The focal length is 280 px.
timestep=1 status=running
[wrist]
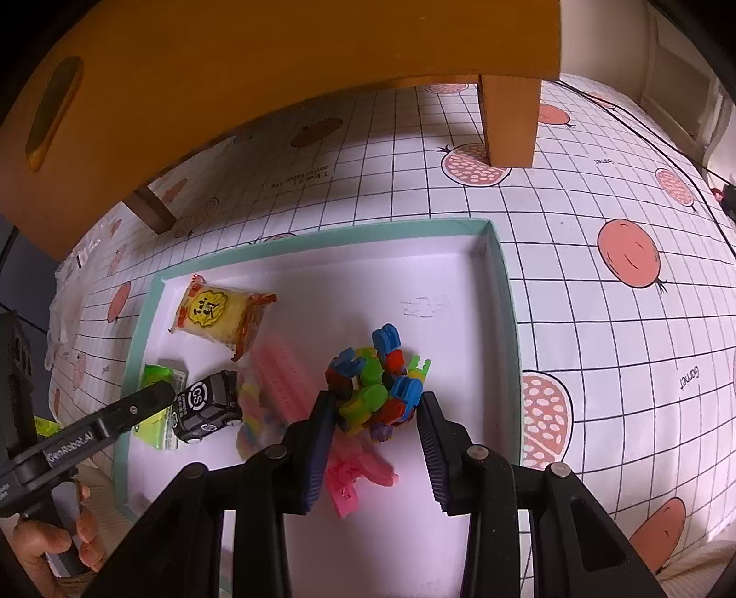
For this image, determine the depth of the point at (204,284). Around 193mm.
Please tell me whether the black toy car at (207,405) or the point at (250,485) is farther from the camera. The black toy car at (207,405).
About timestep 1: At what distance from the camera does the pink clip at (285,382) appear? Around 140mm.
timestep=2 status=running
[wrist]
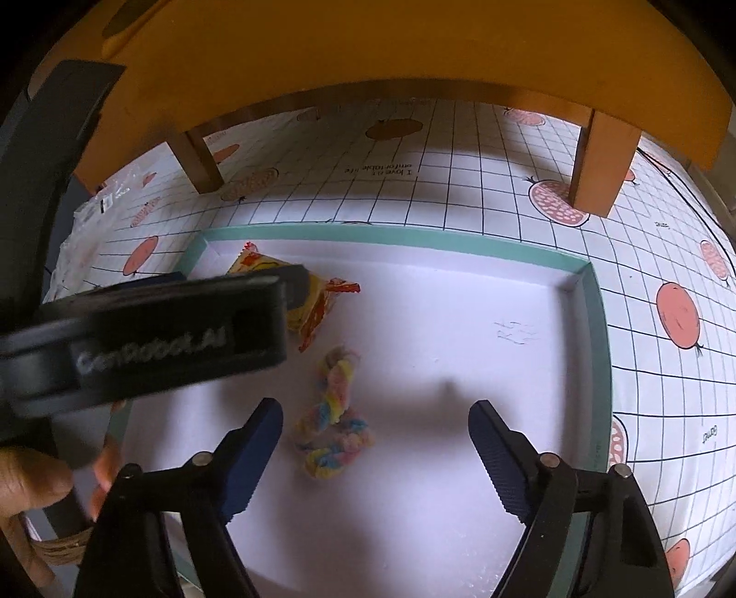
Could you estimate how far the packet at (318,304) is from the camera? Around 152mm.
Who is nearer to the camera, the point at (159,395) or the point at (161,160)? The point at (159,395).
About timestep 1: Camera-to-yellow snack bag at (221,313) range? Around 169mm.
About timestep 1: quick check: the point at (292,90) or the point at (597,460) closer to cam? The point at (292,90).
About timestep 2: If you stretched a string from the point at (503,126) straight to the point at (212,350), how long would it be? Around 398mm.
